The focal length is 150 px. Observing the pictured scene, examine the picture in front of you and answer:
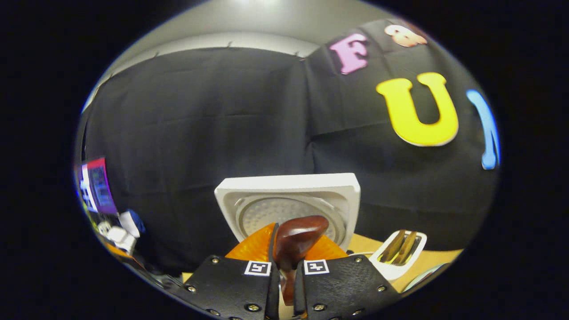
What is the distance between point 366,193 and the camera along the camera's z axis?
505 millimetres

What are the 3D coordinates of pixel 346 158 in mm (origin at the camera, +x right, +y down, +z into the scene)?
(275, -18, 596)

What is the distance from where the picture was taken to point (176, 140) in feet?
1.977

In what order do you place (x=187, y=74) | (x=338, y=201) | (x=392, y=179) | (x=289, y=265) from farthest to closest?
(x=187, y=74), (x=392, y=179), (x=338, y=201), (x=289, y=265)

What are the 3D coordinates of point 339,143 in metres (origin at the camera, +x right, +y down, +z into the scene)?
(0.255, -0.100, 0.634)

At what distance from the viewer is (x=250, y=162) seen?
807mm

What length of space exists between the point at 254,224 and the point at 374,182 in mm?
487

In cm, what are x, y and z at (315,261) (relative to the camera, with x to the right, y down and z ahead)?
(1.8, 6.9, 6.6)

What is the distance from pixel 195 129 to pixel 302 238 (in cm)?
80.0

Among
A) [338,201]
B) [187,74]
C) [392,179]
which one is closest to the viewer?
[338,201]

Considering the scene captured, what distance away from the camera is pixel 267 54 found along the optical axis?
750mm

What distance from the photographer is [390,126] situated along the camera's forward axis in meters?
0.412

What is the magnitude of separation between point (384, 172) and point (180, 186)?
3.231 feet

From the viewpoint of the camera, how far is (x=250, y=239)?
0.332ft

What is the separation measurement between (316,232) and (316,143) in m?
0.740

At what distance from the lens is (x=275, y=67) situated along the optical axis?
79.2 cm

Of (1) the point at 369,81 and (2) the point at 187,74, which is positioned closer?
(1) the point at 369,81

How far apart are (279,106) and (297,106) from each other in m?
0.114

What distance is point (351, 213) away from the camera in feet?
0.532

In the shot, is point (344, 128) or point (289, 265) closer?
point (289, 265)

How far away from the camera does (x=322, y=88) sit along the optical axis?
0.677 m

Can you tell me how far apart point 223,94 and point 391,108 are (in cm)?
84.2

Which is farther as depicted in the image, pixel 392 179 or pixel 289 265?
pixel 392 179
